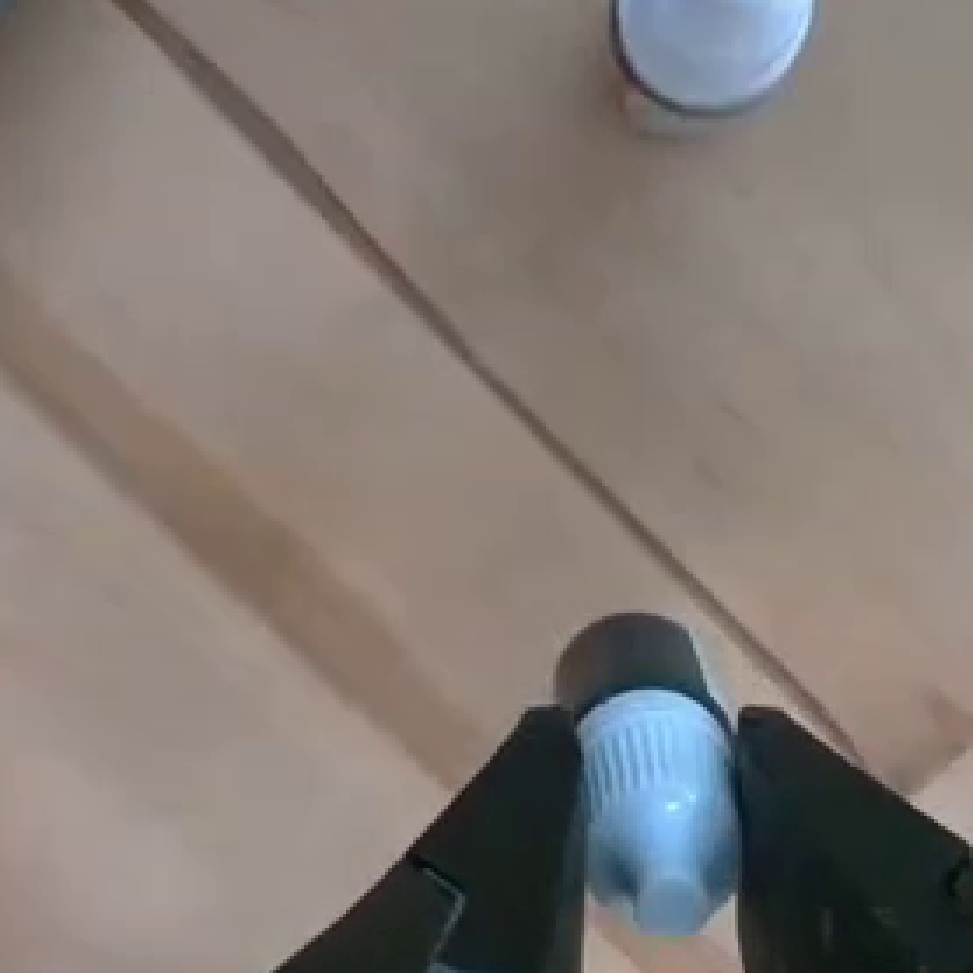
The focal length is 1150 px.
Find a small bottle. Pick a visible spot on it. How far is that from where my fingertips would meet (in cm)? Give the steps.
Where the fingertips would meet: at (685, 778), depth ≈ 10.9 cm
Small bottle: at (708, 8), depth ≈ 11.1 cm
Forward = object depth - fingertip depth = 11.1 - 10.9 = 0.2 cm
Right of the fingertips ≈ 0.3 cm
Down from the fingertips ≈ -7.5 cm
Total distance = sqrt(forward^2 + right^2 + down^2) = sqrt(0.2^2 + 0.3^2 + (-7.5)^2) = 7.5 cm
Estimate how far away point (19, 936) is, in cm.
16.6
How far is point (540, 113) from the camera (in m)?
0.14
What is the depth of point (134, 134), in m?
0.14
